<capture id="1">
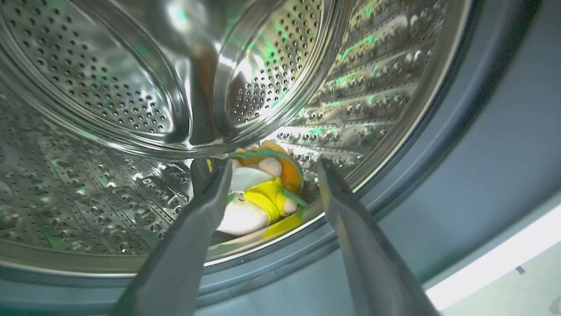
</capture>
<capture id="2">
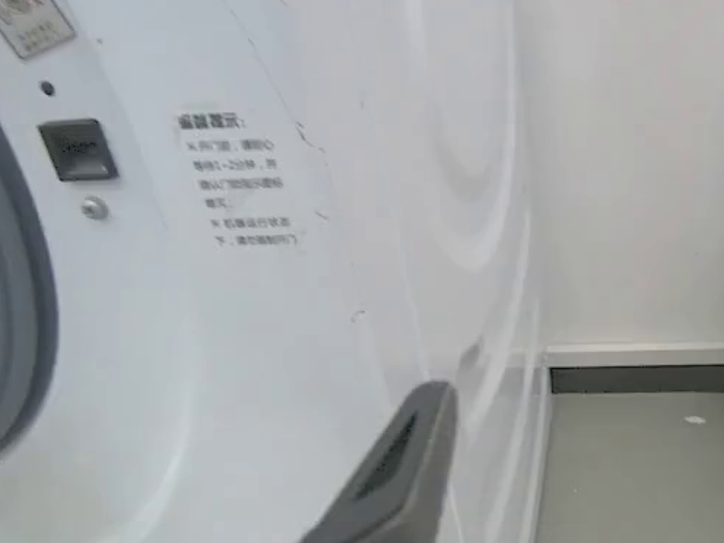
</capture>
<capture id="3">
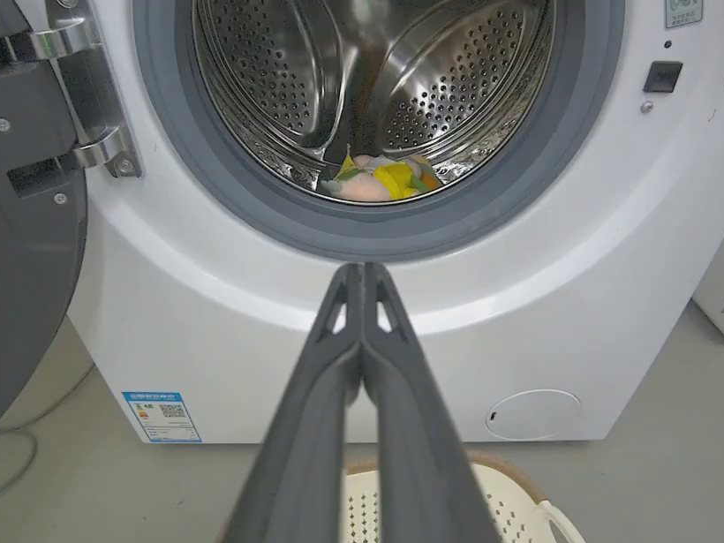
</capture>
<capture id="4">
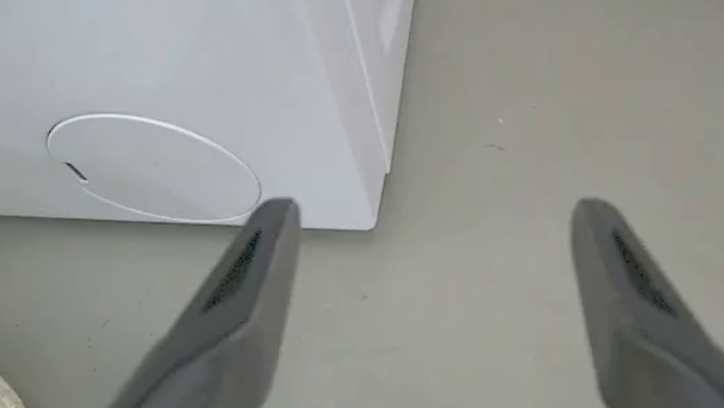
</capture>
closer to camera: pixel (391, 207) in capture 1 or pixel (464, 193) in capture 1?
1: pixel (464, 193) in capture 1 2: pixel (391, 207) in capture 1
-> 1
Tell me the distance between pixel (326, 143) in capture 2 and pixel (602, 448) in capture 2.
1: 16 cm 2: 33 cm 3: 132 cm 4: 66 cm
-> 4
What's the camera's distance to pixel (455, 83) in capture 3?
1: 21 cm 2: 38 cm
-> 2
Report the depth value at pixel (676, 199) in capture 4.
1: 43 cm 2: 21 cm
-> 1
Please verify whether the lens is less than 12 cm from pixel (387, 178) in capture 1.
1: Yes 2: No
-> 2
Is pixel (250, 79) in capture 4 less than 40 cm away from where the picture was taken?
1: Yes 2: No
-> 1
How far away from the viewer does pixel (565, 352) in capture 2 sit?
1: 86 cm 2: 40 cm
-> 1
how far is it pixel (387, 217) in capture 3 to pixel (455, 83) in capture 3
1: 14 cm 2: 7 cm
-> 1
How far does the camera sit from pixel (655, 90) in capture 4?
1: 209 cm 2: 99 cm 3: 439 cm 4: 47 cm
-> 4
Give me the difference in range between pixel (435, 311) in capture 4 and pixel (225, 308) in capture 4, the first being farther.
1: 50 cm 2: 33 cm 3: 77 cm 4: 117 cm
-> 2
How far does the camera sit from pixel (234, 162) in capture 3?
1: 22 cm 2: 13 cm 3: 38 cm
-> 3
